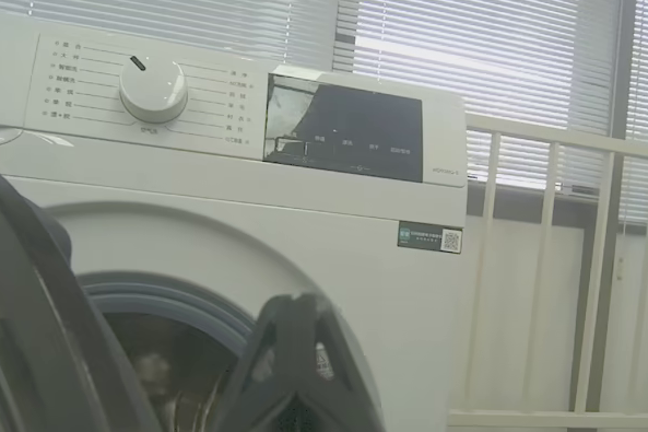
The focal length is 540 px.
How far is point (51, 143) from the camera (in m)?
0.431
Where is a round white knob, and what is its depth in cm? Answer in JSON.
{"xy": [153, 78], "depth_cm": 43.9}
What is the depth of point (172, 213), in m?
0.457
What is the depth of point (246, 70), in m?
0.473
